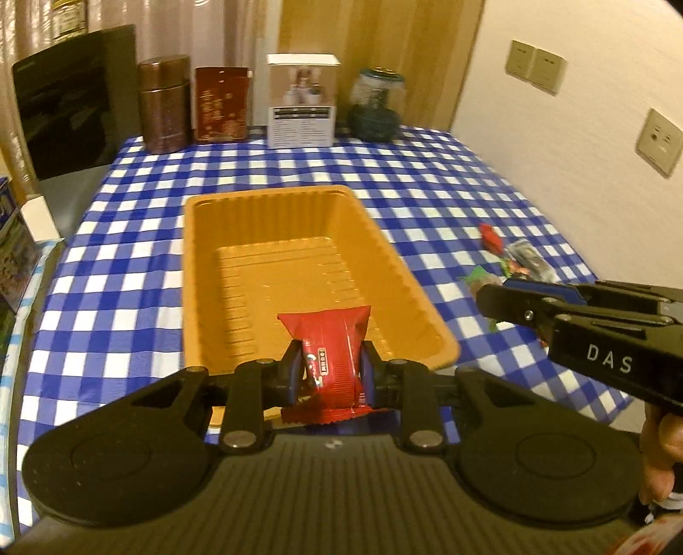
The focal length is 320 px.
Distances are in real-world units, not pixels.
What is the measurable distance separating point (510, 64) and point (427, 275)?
593 mm

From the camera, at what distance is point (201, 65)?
45.80 inches

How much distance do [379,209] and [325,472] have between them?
0.466 m

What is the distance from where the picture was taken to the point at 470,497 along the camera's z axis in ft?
0.137

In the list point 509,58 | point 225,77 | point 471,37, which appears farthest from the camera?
point 471,37

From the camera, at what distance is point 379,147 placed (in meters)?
0.662

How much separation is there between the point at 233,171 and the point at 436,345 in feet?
1.452

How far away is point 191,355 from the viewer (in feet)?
0.693

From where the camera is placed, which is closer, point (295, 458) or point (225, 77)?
point (295, 458)

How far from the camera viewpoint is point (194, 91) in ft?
1.650

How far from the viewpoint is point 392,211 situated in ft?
1.616

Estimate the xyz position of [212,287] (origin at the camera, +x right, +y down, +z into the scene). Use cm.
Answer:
(-12.6, 1.9, 31.8)

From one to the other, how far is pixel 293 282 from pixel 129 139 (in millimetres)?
577

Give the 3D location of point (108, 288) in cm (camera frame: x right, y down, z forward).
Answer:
(-26.6, 2.2, 31.0)

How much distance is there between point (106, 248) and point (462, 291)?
47.6 centimetres

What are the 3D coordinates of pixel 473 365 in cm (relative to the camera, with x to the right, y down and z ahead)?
(15.1, 10.2, 30.8)

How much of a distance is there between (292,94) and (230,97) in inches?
4.84

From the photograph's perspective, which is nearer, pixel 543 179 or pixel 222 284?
pixel 222 284

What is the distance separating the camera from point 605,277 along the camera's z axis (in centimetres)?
43.2

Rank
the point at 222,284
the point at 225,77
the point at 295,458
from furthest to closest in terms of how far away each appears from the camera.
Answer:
the point at 225,77, the point at 222,284, the point at 295,458

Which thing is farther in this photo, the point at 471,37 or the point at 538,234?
the point at 471,37

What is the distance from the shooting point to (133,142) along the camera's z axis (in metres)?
0.575

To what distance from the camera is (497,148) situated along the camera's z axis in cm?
66.9
